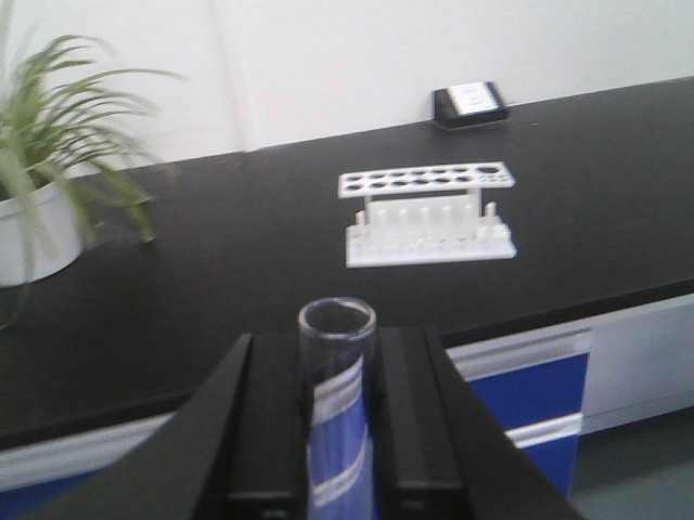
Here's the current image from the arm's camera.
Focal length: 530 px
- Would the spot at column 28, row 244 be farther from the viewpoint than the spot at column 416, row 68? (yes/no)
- no
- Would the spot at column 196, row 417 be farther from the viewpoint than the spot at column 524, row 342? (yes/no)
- no
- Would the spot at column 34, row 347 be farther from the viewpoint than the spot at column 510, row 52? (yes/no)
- no
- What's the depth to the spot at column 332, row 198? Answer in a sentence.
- In camera coordinates, the spot at column 332, row 198 has a depth of 91.3 cm.
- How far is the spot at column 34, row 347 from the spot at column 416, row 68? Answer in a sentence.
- The distance of the spot at column 34, row 347 from the spot at column 416, row 68 is about 93.2 cm.
